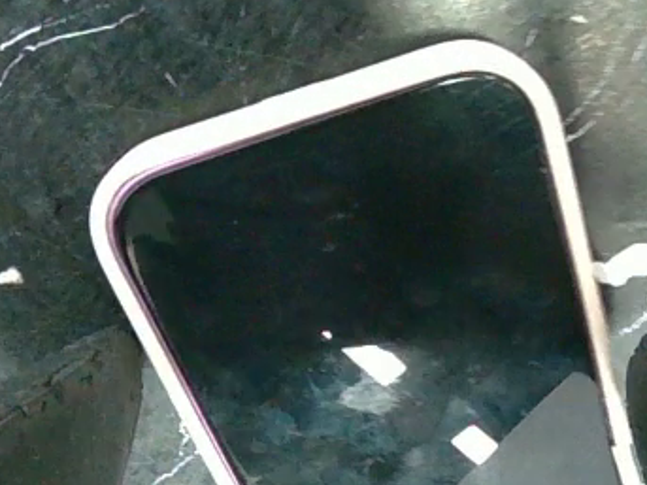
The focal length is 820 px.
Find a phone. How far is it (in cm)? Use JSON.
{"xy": [338, 233], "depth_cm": 13.1}
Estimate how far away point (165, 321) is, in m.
0.14
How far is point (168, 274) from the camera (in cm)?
13.1
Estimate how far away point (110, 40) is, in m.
0.12
